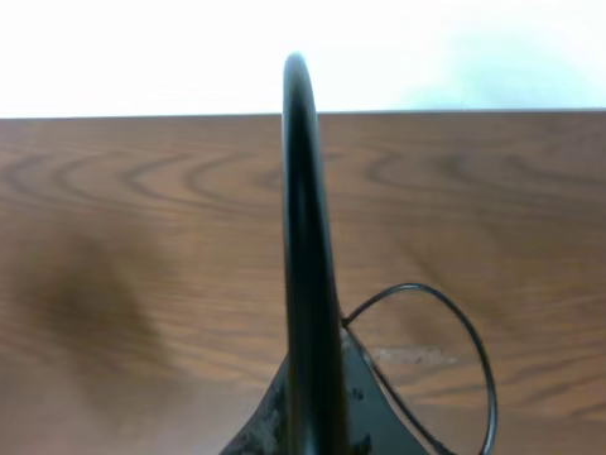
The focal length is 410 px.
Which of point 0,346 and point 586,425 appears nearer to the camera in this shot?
point 586,425

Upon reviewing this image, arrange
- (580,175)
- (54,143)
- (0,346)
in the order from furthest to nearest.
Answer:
1. (54,143)
2. (0,346)
3. (580,175)

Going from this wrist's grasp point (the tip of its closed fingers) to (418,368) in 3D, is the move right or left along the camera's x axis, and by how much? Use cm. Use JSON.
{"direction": "right", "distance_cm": 11.5}

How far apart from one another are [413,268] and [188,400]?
283 mm

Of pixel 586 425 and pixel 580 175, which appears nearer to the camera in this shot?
pixel 586 425

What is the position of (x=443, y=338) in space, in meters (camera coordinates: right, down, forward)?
(0.146, 0.115, 0.420)

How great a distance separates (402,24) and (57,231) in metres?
0.499

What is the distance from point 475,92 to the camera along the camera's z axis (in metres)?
0.483

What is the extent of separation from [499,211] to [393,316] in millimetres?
171

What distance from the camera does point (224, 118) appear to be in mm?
575

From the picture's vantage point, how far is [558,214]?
444 millimetres

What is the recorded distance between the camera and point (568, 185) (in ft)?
1.489

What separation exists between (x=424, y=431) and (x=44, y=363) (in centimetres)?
43.5

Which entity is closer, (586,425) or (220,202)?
(586,425)

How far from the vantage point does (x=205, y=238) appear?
512 millimetres

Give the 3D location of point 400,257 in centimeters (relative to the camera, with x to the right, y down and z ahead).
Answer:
(11.1, 3.3, 45.9)

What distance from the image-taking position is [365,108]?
529 millimetres

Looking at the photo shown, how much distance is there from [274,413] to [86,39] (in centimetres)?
53.7

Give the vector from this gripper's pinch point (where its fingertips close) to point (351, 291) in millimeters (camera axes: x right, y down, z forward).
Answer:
(52, 36, 360)

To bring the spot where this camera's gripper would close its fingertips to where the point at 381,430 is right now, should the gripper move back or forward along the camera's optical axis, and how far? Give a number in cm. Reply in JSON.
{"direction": "back", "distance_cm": 3.9}

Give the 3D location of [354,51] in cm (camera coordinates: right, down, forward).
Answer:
(5.6, -19.2, 44.3)

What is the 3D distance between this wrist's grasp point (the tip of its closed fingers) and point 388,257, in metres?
0.379

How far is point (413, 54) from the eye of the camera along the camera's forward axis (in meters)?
0.440

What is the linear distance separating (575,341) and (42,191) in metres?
0.685

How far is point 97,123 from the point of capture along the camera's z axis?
61.3 centimetres

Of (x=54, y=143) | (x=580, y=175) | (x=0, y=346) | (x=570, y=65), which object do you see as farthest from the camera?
(x=54, y=143)

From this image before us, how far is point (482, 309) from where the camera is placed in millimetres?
423
